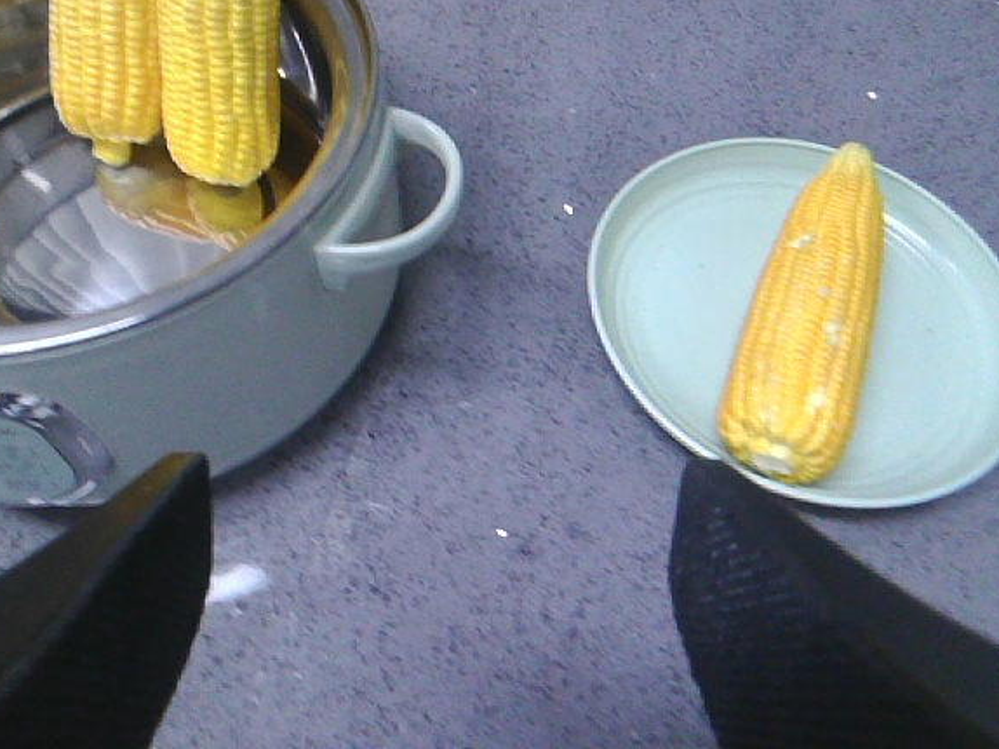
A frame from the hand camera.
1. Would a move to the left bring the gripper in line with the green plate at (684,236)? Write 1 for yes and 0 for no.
0
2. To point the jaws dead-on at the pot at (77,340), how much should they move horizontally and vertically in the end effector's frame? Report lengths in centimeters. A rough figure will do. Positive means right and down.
-11, 3
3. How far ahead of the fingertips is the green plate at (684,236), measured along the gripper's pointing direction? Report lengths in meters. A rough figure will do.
0.32
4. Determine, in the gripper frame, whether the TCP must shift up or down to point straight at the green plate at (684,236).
down
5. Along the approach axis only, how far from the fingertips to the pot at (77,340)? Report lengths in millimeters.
136
